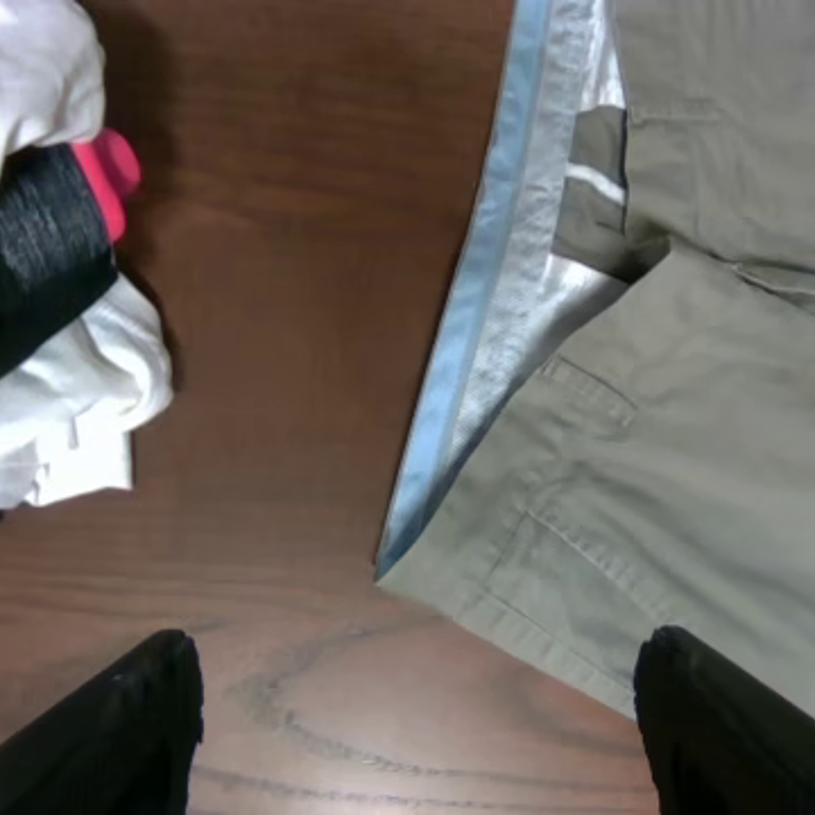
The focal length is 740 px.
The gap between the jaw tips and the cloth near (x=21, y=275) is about 23.4 centimetres.
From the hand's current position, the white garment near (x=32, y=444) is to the left.
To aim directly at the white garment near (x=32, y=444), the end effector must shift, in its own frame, down.
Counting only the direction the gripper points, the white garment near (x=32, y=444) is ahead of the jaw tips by 18.6 centimetres.
